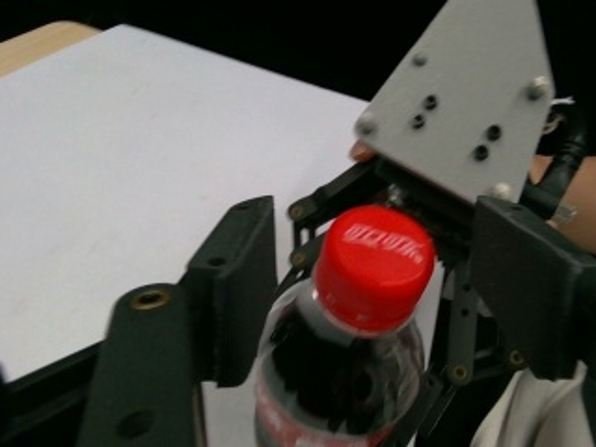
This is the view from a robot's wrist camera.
### How wide does the hand have to open to take the red cap?
(A) 2.2 inches (B) 4.2 inches (C) 1.1 inches
C

